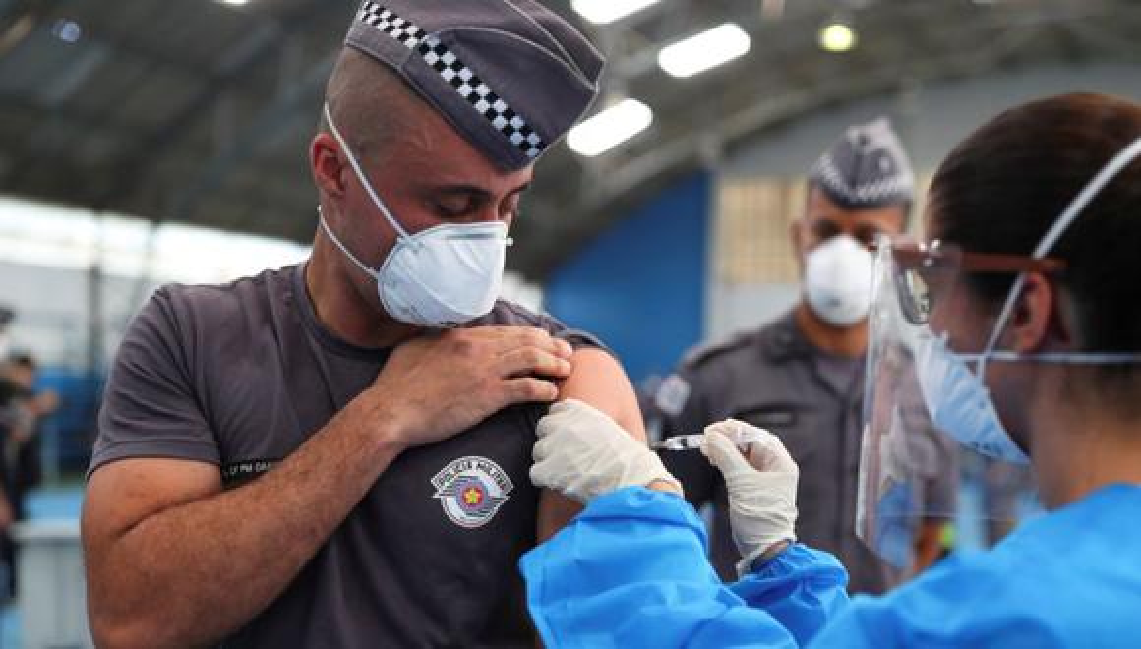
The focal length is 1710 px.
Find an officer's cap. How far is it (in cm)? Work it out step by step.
Pixel: (866, 168)
Edge pixels: (811, 172), (909, 166)
Apparent size = sqrt((909 - 811)^2 + (172 - 166)^2) = 98 px
True size ≈ 13.8 cm
Distance = focal length * true size / apparent size = 1710 * 13.8 / 98 = 240.8 cm
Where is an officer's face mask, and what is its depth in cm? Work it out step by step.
Pixel: (431, 264)
Edge pixels: (325, 118), (490, 309)
Apparent size = sqrt((490 - 325)^2 + (309 - 118)^2) = 252 px
True size ≈ 22.3 cm
Distance = focal length * true size / apparent size = 1710 * 22.3 / 252 = 151.3 cm
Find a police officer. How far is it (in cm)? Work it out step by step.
Pixel: (809, 360)
Edge pixels: (726, 577), (864, 124)
Apparent size = sqrt((864 - 726)^2 + (577 - 124)^2) = 474 px
True size ≈ 65.3 cm
Distance = focal length * true size / apparent size = 1710 * 65.3 / 474 = 235.6 cm
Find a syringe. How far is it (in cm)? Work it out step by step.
Pixel: (699, 441)
Edge pixels: (650, 445), (764, 435)
Apparent size = sqrt((764 - 650)^2 + (445 - 435)^2) = 114 px
True size ≈ 10.6 cm
Distance = focal length * true size / apparent size = 1710 * 10.6 / 114 = 159.0 cm
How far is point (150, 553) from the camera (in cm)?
137.8
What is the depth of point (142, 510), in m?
1.405
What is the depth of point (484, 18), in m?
1.473
